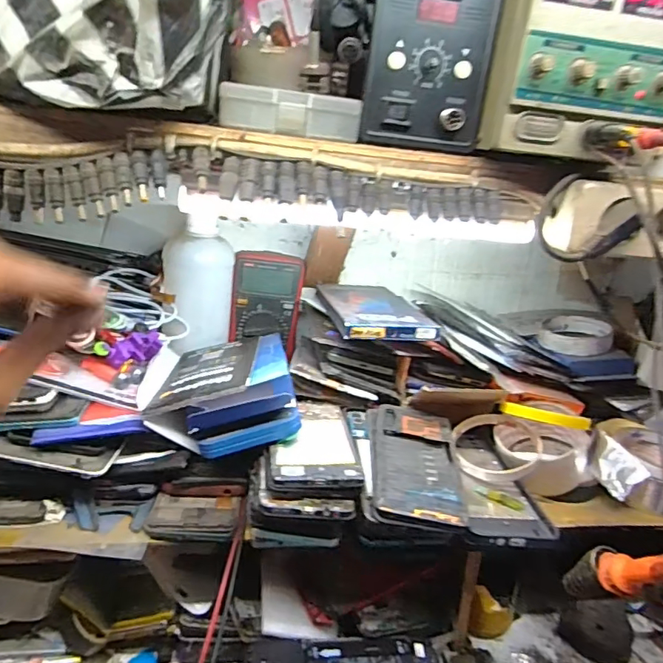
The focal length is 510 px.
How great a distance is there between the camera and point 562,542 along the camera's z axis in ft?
2.10

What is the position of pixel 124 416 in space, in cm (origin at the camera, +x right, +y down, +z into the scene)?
(-17.8, 7.4, 44.0)

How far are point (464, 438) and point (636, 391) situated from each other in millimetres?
227

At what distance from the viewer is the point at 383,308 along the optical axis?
0.56 meters

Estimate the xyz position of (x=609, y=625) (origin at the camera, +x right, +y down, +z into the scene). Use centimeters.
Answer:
(28.2, 29.9, 51.9)

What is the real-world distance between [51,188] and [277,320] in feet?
1.06

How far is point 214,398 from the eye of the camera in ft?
1.40

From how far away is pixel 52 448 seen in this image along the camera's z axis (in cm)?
42.0

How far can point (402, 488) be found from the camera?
413mm

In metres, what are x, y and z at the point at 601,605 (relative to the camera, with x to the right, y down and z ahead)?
(0.284, 0.289, 0.537)

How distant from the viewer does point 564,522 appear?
47.7cm

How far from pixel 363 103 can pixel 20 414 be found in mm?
369

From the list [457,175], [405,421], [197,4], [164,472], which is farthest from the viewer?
[405,421]

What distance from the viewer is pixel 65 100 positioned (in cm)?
33.4

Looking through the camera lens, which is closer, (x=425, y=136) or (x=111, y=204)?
(x=111, y=204)

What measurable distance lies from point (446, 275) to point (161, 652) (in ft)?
1.79

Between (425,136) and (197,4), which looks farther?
(425,136)

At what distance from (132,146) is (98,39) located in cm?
6.7

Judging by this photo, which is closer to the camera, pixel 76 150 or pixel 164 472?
pixel 76 150

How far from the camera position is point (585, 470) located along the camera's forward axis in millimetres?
518

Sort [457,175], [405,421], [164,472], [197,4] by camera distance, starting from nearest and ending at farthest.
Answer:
[197,4], [457,175], [164,472], [405,421]

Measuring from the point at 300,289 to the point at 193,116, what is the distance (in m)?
0.28

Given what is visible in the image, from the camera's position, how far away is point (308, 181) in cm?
37.6
